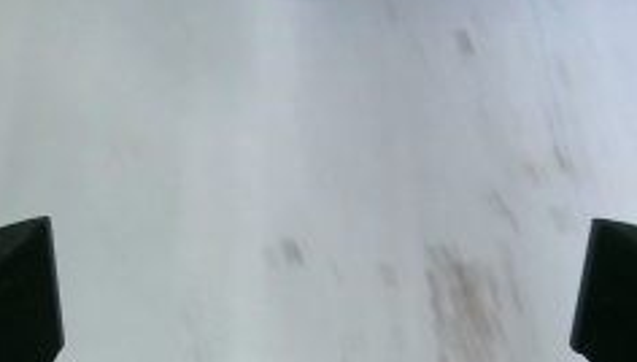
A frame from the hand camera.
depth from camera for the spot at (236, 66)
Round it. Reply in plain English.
Close to 30 centimetres.
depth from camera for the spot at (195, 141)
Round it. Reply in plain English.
Close to 28 centimetres.
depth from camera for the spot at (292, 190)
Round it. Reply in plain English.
Close to 28 centimetres.
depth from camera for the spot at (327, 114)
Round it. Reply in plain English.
Close to 29 centimetres.
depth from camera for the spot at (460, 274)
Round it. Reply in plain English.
Close to 27 centimetres.
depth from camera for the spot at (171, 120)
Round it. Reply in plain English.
Close to 28 centimetres.
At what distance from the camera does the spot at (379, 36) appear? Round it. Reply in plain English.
Looks like 31 centimetres.
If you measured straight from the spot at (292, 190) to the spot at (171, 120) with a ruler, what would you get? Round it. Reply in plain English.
Close to 7 centimetres.
